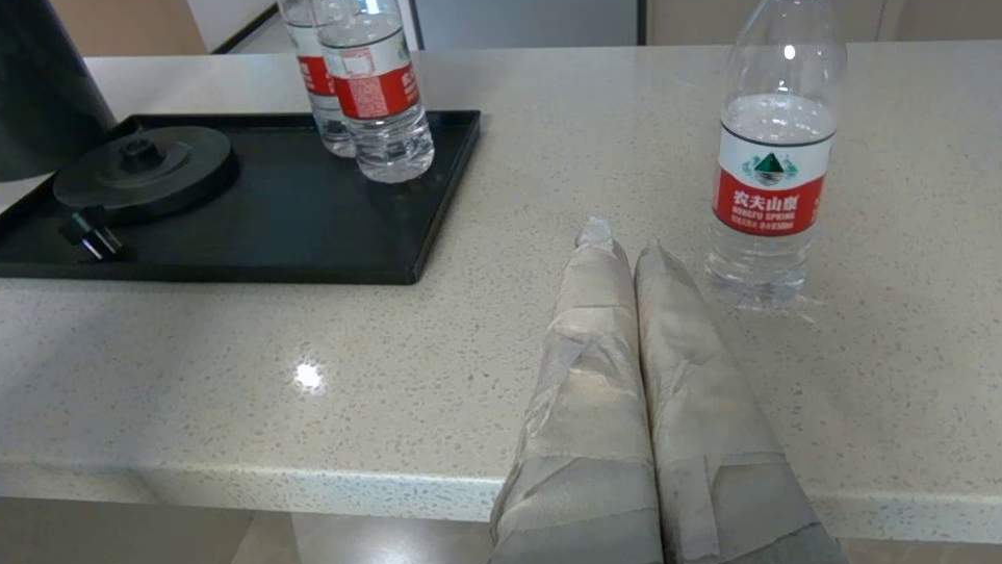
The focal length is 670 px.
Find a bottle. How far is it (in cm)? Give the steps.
Position in the image: (790, 54)
Edges: (721, 113), (835, 128)
Size in the image = sqrt((835 - 721)^2 + (128 - 113)^2) = 115 px
Actual size ≈ 5.8 cm
Depth = focal length * actual size / size in the image = 670 * 5.8 / 115 = 33.8 cm
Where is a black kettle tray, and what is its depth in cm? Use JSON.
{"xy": [304, 224], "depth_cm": 51.2}
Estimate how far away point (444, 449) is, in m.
0.355
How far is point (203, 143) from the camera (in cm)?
58.8
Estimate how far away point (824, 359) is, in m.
0.391
